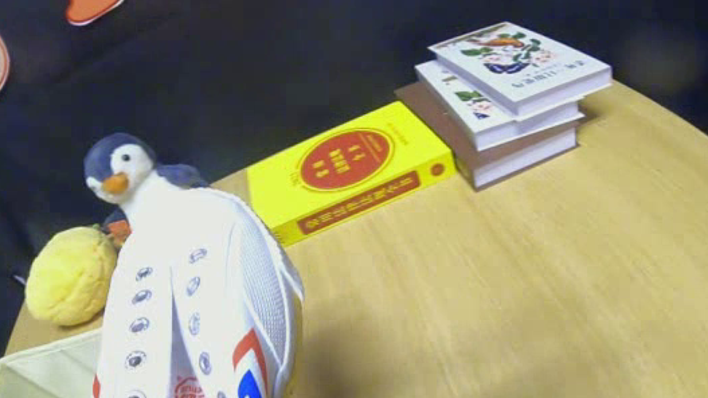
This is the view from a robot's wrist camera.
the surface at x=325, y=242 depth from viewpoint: 52.8 centimeters
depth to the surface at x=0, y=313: 80.7 centimeters
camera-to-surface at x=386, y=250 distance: 48.6 centimeters
